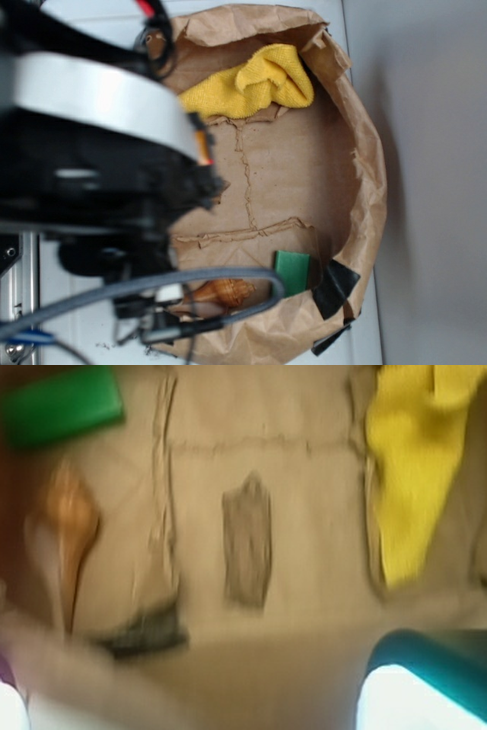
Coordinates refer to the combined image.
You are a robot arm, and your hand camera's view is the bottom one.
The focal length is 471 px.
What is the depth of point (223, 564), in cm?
24.6
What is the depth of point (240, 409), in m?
0.255
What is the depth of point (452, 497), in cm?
23.7
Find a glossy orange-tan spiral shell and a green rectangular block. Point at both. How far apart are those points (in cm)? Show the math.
Glossy orange-tan spiral shell: pixel (67, 528), depth ~ 22.7 cm
Green rectangular block: pixel (62, 404), depth ~ 24.2 cm
Offset across the image ~ 6.4 cm
Depth offset = 24.2 - 22.7 = 1.5 cm
Total distance = sqrt(offset across the image**2 + depth offset**2) = sqrt(6.4**2 + 1.5**2) = 6.6 cm
